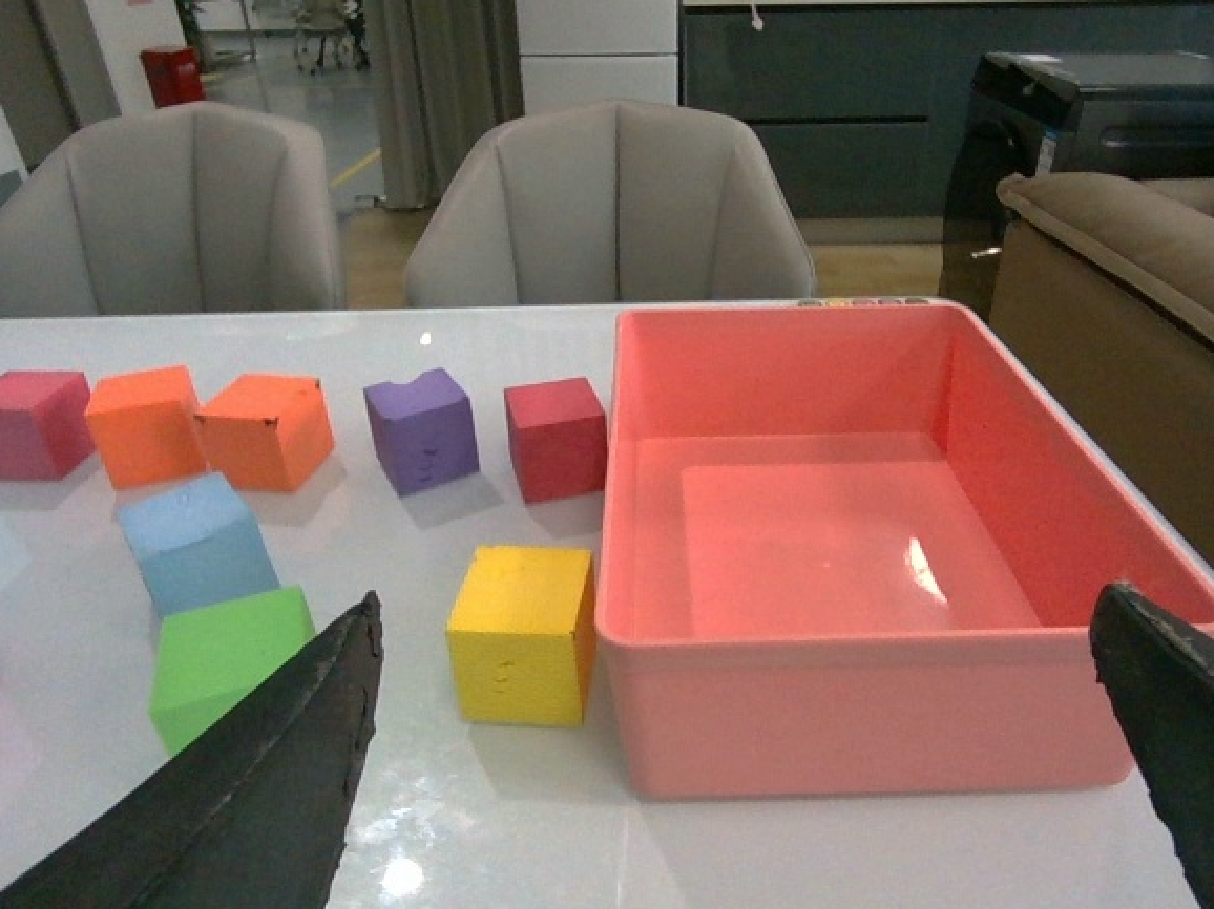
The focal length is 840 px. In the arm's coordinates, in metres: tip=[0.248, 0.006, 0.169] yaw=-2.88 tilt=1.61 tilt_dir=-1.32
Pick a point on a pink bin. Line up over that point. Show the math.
Pink bin: pixel (845, 719)
Where the gripper would land: below the image
Offset right in the image ≈ 0.071 m
Offset up in the image ≈ 0.164 m
Image right, in the arm's axes = (cos(yaw), sin(yaw)) = (cos(-2.88), sin(-2.88)) = (-0.966, -0.259)
Image up, in the arm's axes = (-sin(yaw), cos(yaw)) = (0.259, -0.966)
Move = offset right × image right + offset up × image up = 0.071 × (-0.966, -0.259) + 0.164 × (0.259, -0.966) = (-0.026, -0.177) m
Target = tip + move = (0.248, 0.006) + (-0.026, -0.177) = (0.222, -0.171) m
Distance to move = √((-0.026)² + (-0.177)²) = 0.179 m
Lined up to begin with (within 0.02 m)? 0.179 ≥ 0.02, so no
